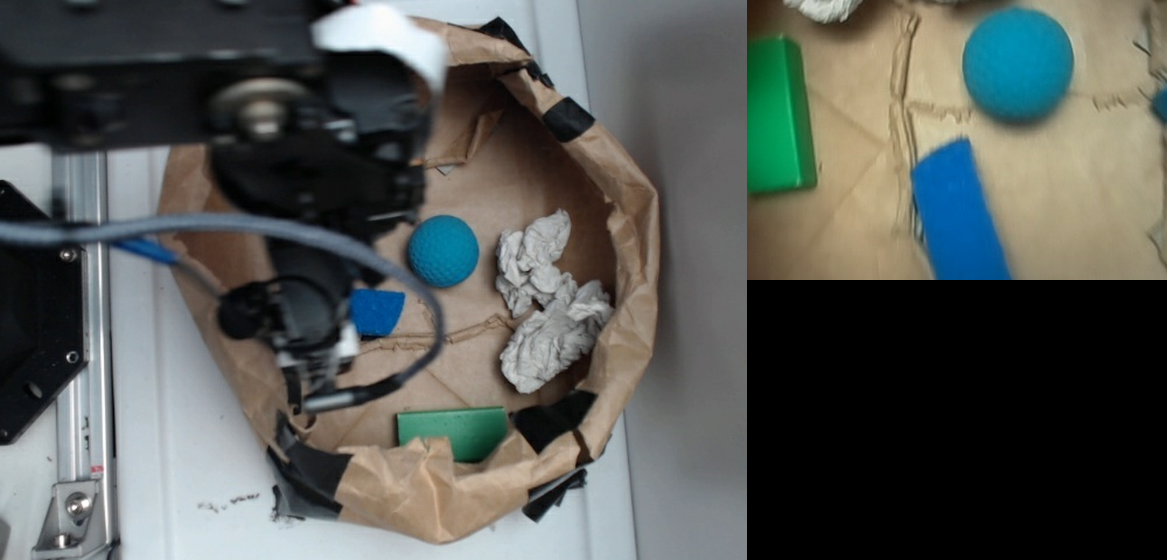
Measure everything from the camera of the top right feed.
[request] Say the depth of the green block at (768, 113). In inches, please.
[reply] 7.1 in.
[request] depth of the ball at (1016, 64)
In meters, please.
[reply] 0.153 m.
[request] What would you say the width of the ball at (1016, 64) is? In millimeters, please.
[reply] 40 mm.
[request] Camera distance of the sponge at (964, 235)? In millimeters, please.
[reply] 163 mm.
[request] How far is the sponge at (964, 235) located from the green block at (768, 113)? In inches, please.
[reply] 3.8 in.
